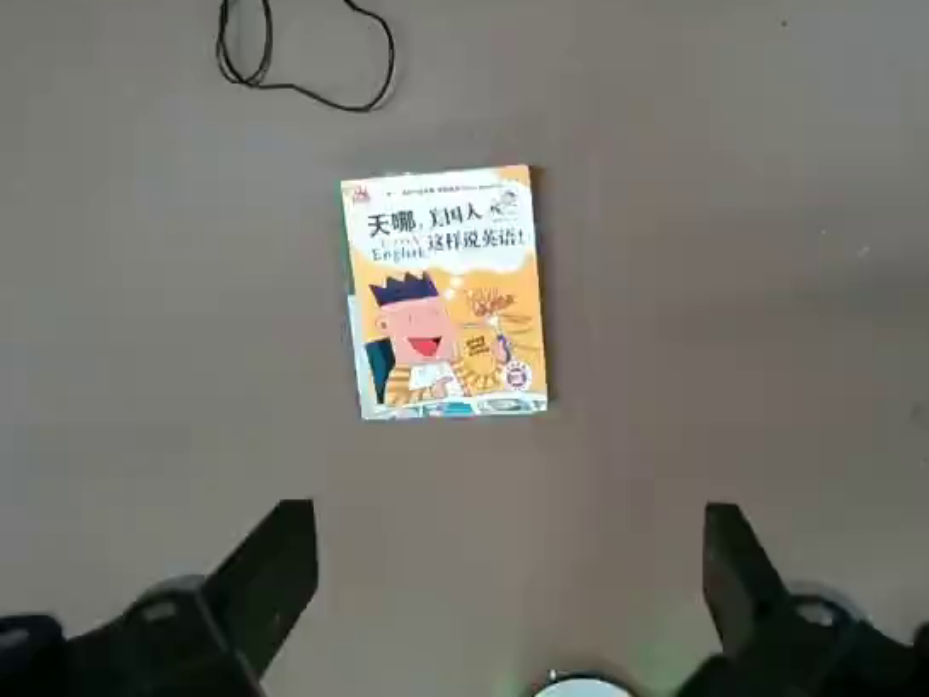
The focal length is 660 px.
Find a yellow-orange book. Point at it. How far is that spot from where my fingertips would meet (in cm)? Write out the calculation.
Where the fingertips would meet: at (513, 512), depth ~ 15.6 cm
Yellow-orange book: at (445, 304), depth ~ 63.8 cm
Ahead = object depth - fingertip depth = 63.8 - 15.6 = 48.2 cm
Right of the fingertips ~ -9.1 cm
Down from the fingertips ~ -4.4 cm
Total distance = sqrt(ahead**2 + right**2 + down**2) = sqrt(48.2**2 + (-9.1)**2 + (-4.4)**2) = 49.2 cm
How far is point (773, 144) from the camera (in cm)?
61.8
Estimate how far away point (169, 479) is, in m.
0.707
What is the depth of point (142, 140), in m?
0.639
